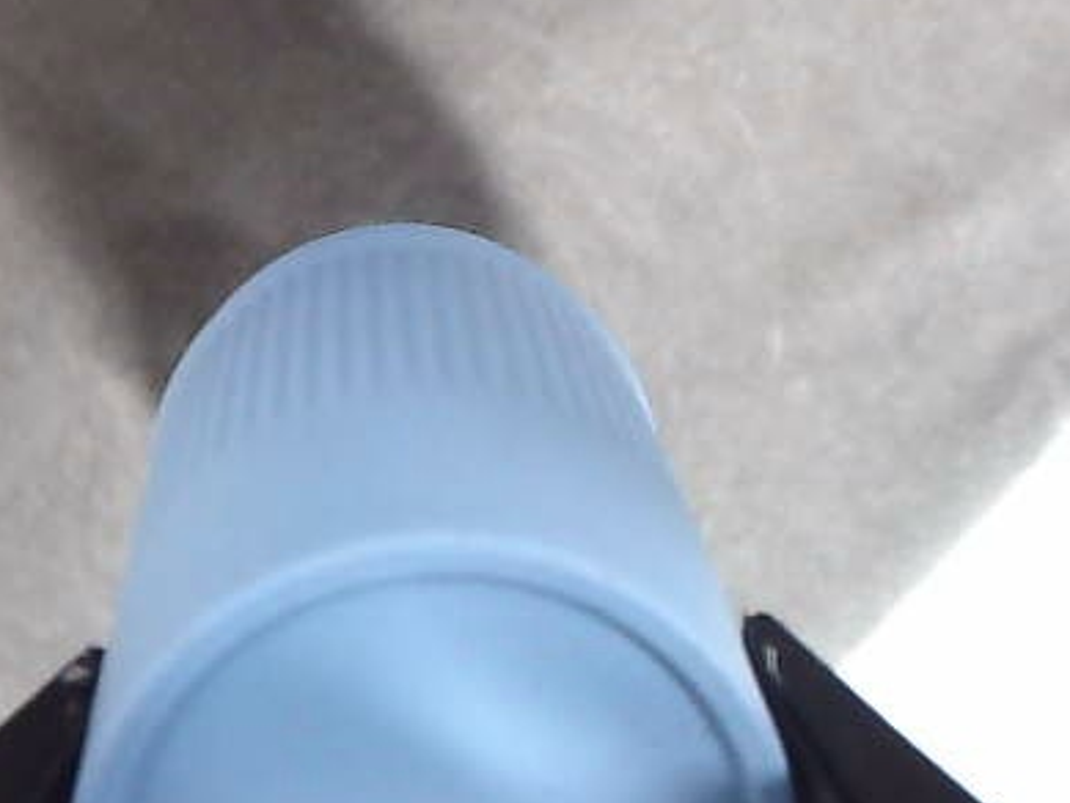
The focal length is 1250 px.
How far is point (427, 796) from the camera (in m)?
0.09
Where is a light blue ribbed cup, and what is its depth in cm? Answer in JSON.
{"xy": [430, 771], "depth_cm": 8.9}
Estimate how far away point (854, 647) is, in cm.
28.2
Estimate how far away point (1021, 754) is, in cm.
29.2
